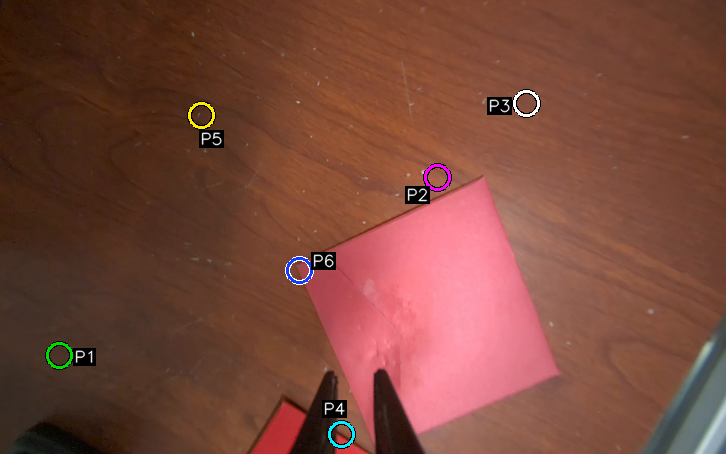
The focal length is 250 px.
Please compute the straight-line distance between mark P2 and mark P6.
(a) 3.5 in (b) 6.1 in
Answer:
(a)
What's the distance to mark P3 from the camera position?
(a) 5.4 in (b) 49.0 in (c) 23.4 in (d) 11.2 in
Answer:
(a)
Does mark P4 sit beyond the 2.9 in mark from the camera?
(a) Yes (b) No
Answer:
(a)
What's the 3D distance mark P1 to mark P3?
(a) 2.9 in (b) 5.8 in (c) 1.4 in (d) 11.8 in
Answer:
(d)
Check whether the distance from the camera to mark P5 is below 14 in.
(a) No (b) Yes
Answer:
(b)
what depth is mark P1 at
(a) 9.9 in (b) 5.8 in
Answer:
(b)
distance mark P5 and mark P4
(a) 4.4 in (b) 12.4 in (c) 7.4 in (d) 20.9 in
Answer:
(c)
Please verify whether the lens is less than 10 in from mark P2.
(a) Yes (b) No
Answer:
(a)
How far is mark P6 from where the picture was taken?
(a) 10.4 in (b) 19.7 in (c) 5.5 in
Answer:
(c)
